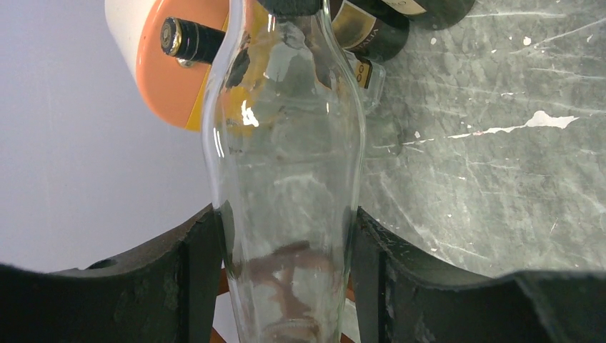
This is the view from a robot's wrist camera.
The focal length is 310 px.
Input: Determine whether the spot at [80, 210] is positioned at a distance of less than 21 centimetres from the camera.
(a) Yes (b) No
Output: (b) No
Input: Determine whether the spot at [530, 258] is positioned at a distance of less than 20 centimetres from the camera.
(a) No (b) Yes
Output: (a) No
Input: Determine whether the spot at [41, 269] is positioned at a distance of less than 20 centimetres from the camera.
(a) Yes (b) No
Output: (b) No
Input: Determine whether the spot at [451, 123] is positioned at a distance of less than 76 centimetres from the camera.
(a) No (b) Yes
Output: (b) Yes
Input: Determine whether the spot at [382, 201] is positioned at a distance of less than 30 centimetres from the camera.
(a) No (b) Yes
Output: (a) No
Input: Determine whether the spot at [45, 171] is positioned at a distance of less than 100 centimetres from the camera.
(a) Yes (b) No
Output: (a) Yes
